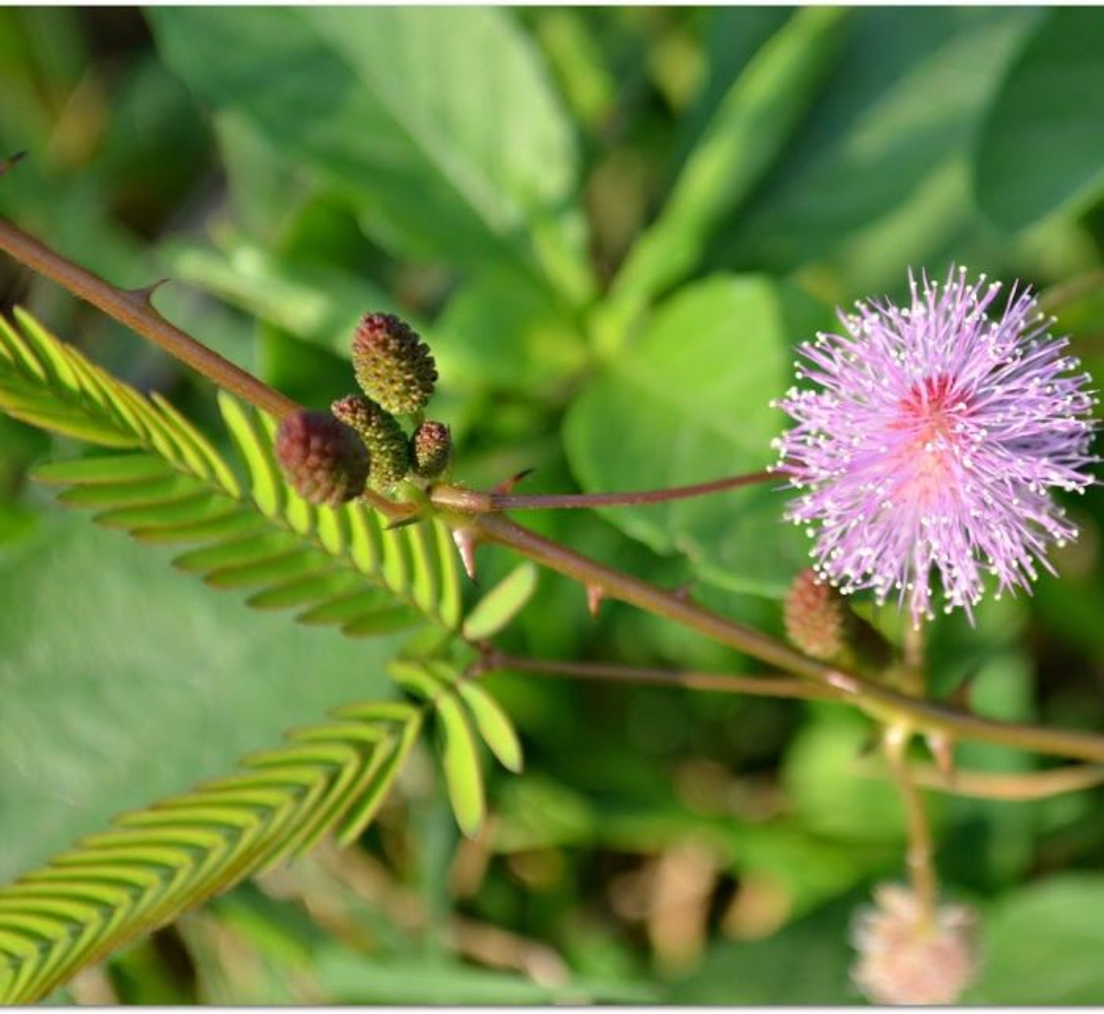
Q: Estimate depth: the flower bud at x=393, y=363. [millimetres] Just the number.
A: 109
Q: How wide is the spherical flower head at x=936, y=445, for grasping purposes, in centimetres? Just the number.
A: 1.8
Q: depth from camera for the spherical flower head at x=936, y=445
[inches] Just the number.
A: 4.7
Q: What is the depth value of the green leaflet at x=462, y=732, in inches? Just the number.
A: 4.8
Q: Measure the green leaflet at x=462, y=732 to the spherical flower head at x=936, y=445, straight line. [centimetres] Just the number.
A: 3.1
